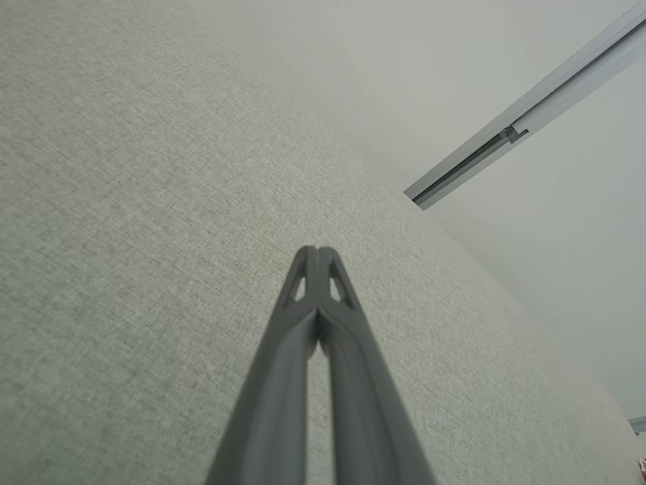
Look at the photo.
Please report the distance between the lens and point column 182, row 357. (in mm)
144
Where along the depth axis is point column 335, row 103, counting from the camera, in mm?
668
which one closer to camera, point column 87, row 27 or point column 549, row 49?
point column 87, row 27
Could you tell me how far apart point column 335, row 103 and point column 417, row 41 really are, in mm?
183
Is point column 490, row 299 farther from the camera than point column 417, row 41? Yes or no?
No.
